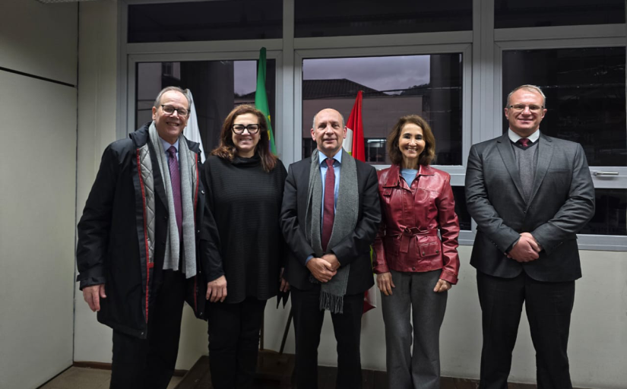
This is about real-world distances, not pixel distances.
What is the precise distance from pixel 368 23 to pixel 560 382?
247 cm

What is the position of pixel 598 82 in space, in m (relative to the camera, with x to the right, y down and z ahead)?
(1.90, -0.75, 2.63)

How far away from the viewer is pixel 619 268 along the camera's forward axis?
101 inches

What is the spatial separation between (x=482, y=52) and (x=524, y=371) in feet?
7.12

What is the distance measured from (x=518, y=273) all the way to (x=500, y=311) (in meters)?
0.23

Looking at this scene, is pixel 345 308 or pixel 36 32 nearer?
pixel 345 308

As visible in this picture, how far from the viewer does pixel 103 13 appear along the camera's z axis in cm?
294

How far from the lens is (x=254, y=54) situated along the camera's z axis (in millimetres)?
2910

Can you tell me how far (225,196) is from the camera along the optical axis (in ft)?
6.52

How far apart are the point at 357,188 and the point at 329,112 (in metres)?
0.41

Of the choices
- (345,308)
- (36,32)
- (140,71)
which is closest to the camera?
(345,308)

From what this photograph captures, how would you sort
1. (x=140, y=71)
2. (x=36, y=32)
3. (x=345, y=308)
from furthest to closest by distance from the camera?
(x=140, y=71) > (x=36, y=32) > (x=345, y=308)

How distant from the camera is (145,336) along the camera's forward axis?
1.78 metres

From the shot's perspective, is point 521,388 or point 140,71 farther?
point 140,71

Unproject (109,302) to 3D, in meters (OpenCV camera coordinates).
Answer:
(-0.93, 0.49, 1.81)

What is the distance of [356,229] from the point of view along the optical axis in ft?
6.47

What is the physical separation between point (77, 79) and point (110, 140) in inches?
20.2

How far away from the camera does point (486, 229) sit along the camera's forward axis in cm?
197

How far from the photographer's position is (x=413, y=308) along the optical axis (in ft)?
6.81

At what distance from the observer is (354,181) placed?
2.01 m

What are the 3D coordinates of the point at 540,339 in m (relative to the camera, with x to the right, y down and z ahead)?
(1.14, 0.73, 1.99)

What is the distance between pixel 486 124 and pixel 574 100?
1.92ft
